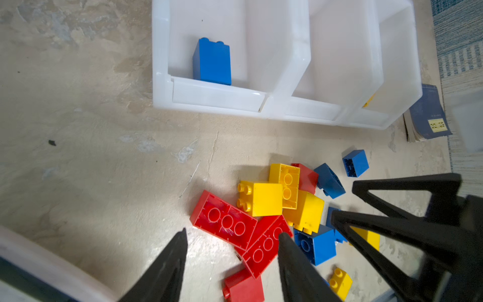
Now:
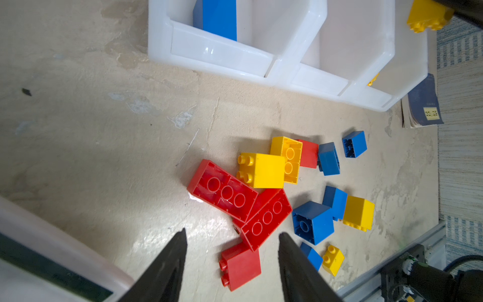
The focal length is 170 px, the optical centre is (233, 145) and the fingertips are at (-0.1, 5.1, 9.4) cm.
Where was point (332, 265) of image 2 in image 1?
[340, 289]
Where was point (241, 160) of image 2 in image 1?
[240, 188]
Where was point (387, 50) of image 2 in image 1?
[376, 78]
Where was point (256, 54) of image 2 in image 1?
[249, 94]
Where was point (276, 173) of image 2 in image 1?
[274, 200]
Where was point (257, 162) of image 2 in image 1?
[255, 192]
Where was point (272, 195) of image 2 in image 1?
[272, 222]
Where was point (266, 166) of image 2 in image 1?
[263, 194]
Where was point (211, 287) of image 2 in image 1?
out of view
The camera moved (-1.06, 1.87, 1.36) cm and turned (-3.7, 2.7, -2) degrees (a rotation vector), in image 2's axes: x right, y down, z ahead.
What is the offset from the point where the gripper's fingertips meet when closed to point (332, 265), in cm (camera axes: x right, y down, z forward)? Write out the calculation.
Match in image 1: (340, 289)
Lens distortion: small
With the camera's turn undone = (340, 289) rotated by (3.7, -2.7, 2) degrees = (320, 271)
Shift in x = 320 - 332 = -12 px
Pixels from centre = 320 - 233 = 87 px
Depth = (focal length * move right - pixels from centre * move ahead) / shift = (170 * (-1.06) - 87 * 1.36) / (-12) = (-180.2 - 118.32) / (-12) = -298.52 / (-12) = 24.9 cm
Right of the camera ≈ 14.7 cm
Down from the camera ≈ 16.4 cm
From the fingertips = (right, down, depth) - fingertips = (14.7, 16.4, 24.9) - (-0.1, 5.1, 9.4) = (14.8, 11.3, 15.5) cm
Between the fingers? no
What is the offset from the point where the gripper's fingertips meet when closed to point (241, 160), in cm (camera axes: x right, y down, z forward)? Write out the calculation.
Match in image 1: (240, 188)
Lens distortion: small, but non-square pixels can throw off triangulation
Depth by eye ≈ 18.3 cm
Right of the camera = (x - centre x) * depth / focal length = (241 - 233) * 18.3 / 170 = 0.9 cm
Down from the camera = (y - centre y) * depth / focal length = (160 - 145) * 18.3 / 170 = 1.6 cm
From the fingertips = (right, down, depth) - fingertips = (0.9, 1.6, 18.3) - (-0.1, 5.1, 9.4) = (1.0, -3.5, 8.9) cm
Between the fingers? no
